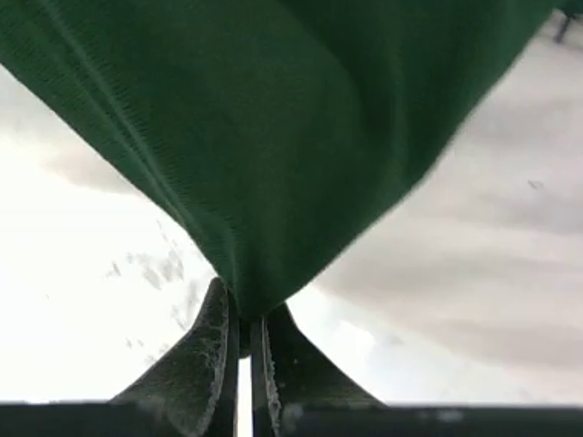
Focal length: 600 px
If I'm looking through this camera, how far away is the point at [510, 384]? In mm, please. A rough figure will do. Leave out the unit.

219

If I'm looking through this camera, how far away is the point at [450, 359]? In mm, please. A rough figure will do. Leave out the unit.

218

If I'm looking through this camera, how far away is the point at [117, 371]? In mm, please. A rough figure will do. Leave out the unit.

228

